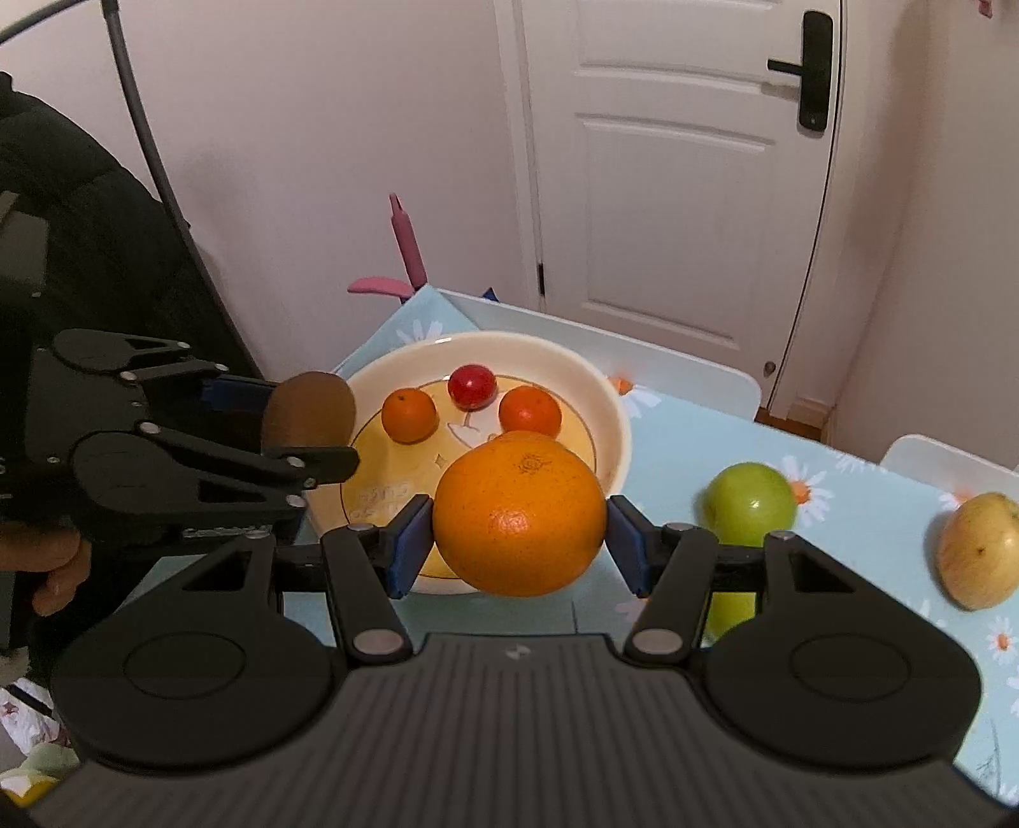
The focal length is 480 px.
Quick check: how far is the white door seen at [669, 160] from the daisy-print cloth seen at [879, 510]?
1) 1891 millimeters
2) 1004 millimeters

2)

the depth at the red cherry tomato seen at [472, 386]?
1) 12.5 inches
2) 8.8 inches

1)

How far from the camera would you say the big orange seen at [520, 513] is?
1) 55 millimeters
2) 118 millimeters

2)

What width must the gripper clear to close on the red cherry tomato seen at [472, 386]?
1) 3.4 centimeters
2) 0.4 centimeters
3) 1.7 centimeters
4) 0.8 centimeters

1)

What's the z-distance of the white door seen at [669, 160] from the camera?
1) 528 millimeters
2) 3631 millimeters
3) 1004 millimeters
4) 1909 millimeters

3)

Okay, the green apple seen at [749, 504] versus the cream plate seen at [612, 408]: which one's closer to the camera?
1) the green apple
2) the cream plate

1)

